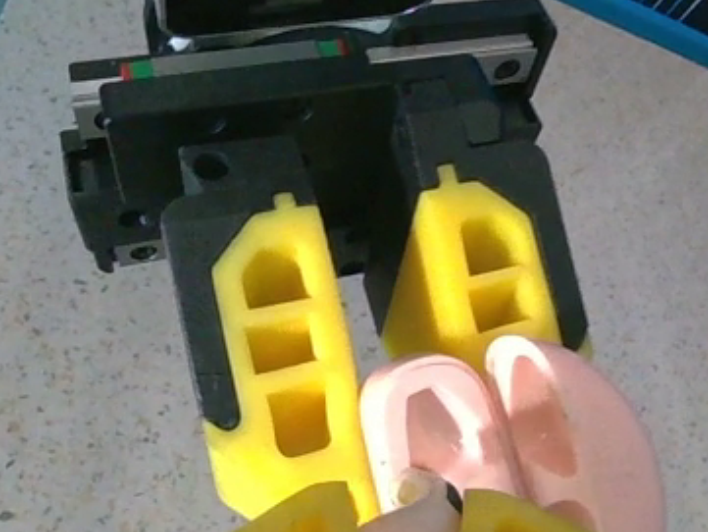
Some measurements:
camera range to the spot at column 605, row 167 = 22.1 inches
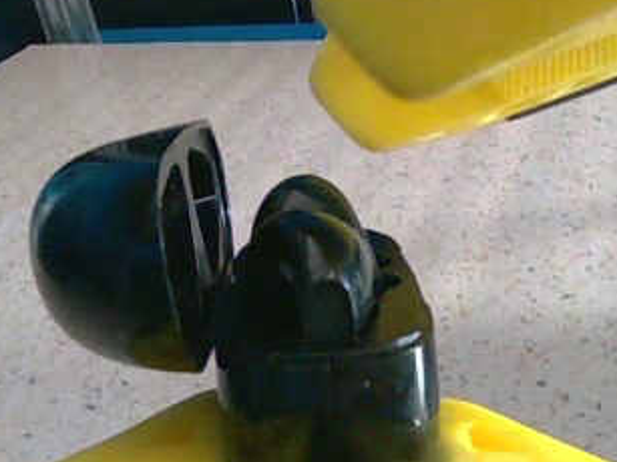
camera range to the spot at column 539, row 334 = 12.1 inches
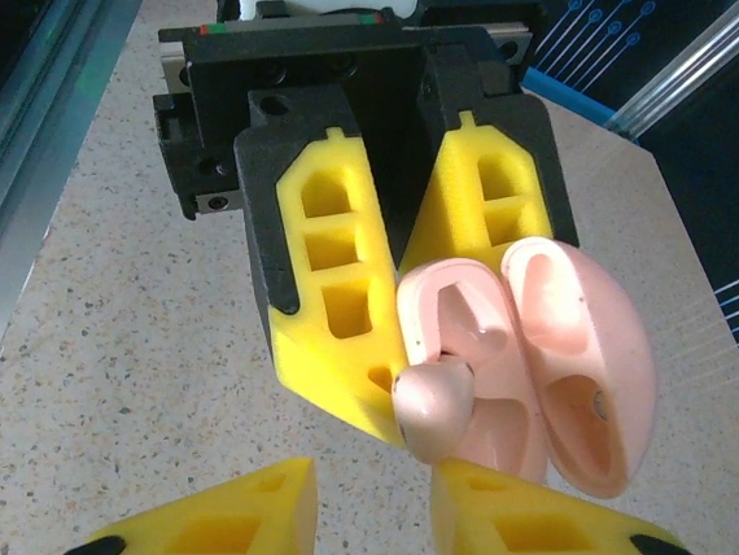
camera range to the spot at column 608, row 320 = 3.3 inches
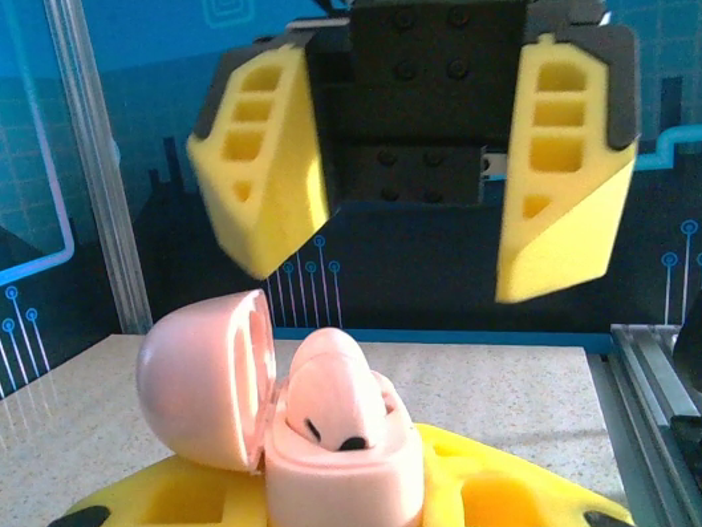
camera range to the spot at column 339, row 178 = 7.4 inches
